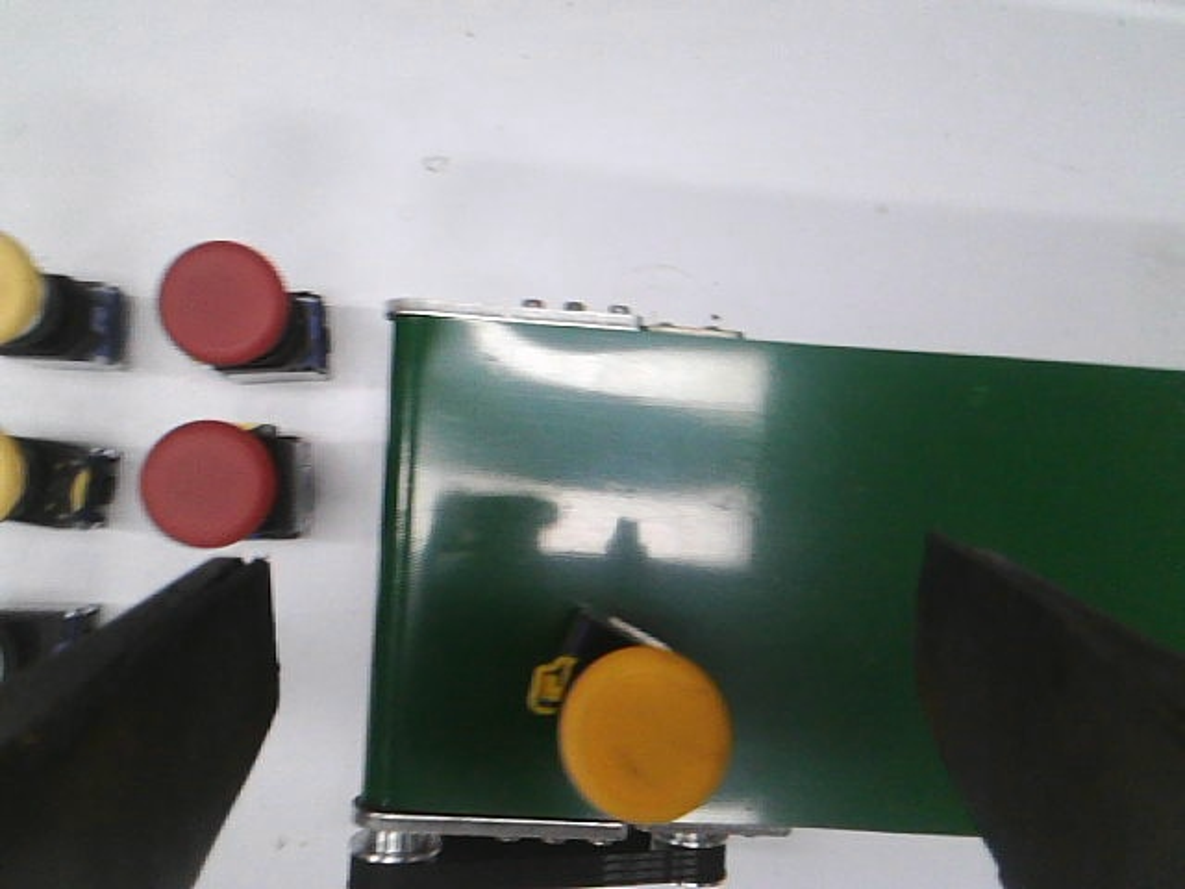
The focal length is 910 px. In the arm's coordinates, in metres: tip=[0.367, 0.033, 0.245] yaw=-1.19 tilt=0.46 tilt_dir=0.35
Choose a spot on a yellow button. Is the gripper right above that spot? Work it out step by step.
Yellow button: pixel (643, 717)
Going straight down, the gripper lands at: (569, 567)
Offset right in the image ≈ 0.016 m
Offset up in the image ≈ -0.027 m
Image right, in the arm's axes = (cos(yaw), sin(yaw)) = (cos(-1.19), sin(-1.19)) = (0.372, -0.928)
Image up, in the arm's axes = (-sin(yaw), cos(yaw)) = (0.928, 0.372)
Move = offset right × image right + offset up × image up = 0.016 × (0.372, -0.928) + (-0.027) × (0.928, 0.372) = (-0.019, -0.025) m
New position = tip + move = (0.367, 0.033) + (-0.019, -0.025) = (0.348, 0.008) m
Distance to move = √((-0.019)² + (-0.025)²) = 0.031 m
Lined up (within 0.02 m)? 0.031 ≥ 0.02, so no
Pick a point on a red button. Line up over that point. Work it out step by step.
Red button: pixel (208, 480)
Going straight down, the gripper lands at: (569, 567)
Offset right in the image ≈ -0.105 m
Offset up in the image ≈ 0.023 m
Image right, in the arm's axes = (cos(yaw), sin(yaw)) = (cos(-1.19), sin(-1.19)) = (0.372, -0.928)
Image up, in the arm's axes = (-sin(yaw), cos(yaw)) = (0.928, 0.372)
Move = offset right × image right + offset up × image up = -0.105 × (0.372, -0.928) + 0.023 × (0.928, 0.372) = (-0.018, 0.106) m
New position = tip + move = (0.367, 0.033) + (-0.018, 0.106) = (0.349, 0.139) m
Distance to move = √((-0.018)² + 0.106²) = 0.108 m
Lined up before the move (within 0.02 m)? 0.108 ≥ 0.02, so no
